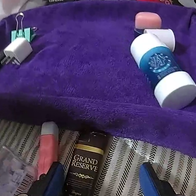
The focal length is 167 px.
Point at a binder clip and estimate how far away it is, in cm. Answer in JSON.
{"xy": [20, 31], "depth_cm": 21.9}
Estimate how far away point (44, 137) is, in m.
0.128
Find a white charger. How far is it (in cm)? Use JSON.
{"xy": [18, 50], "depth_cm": 18.6}
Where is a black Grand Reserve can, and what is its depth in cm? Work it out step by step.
Location: (83, 177)
Edges: (66, 174), (96, 182)
Size in the image = sqrt((96 - 66)**2 + (182 - 174)**2) = 31 px
Real size ~ 2.3 cm
Depth = focal length * real size / size in the image = 167 * 2.3 / 31 = 12.4 cm
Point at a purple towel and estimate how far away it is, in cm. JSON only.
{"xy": [92, 79], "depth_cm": 16.8}
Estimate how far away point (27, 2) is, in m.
0.292
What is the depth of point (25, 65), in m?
0.197
